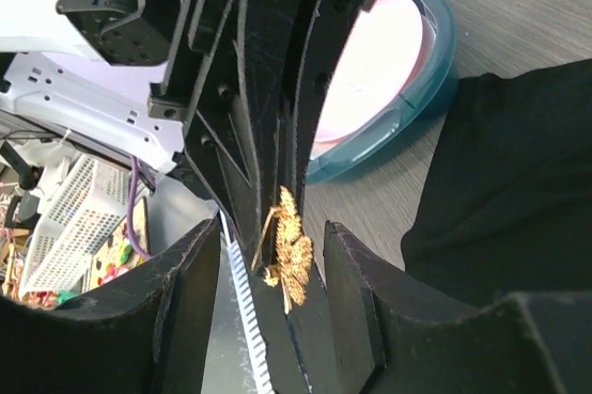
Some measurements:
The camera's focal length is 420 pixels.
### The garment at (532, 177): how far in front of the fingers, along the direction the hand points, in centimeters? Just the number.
13.1

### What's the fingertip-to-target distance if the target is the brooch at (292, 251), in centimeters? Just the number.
1.6

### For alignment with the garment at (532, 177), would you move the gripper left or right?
right

